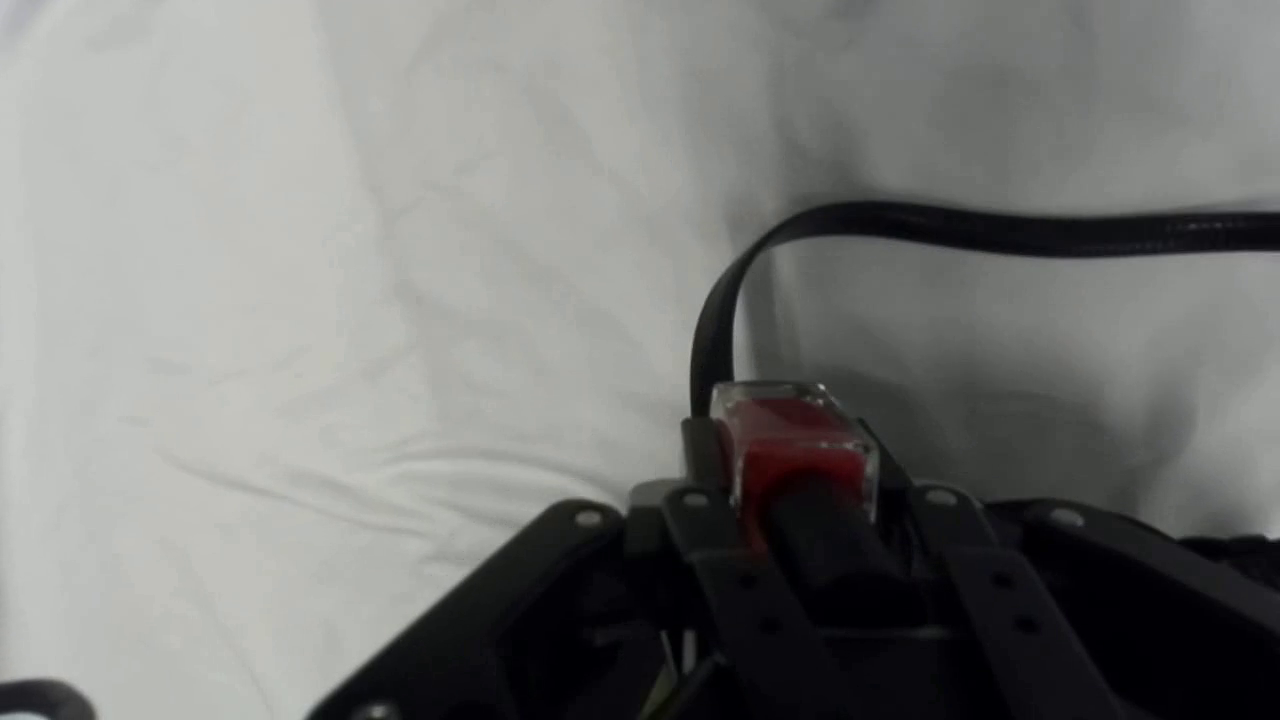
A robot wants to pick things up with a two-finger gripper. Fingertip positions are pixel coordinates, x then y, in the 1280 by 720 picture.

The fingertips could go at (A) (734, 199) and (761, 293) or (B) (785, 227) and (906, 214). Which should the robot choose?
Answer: A

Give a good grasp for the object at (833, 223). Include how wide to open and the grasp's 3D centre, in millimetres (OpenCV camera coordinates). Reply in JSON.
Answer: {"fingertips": [[841, 160], [848, 278]], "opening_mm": 45, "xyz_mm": [77, -55, 281]}

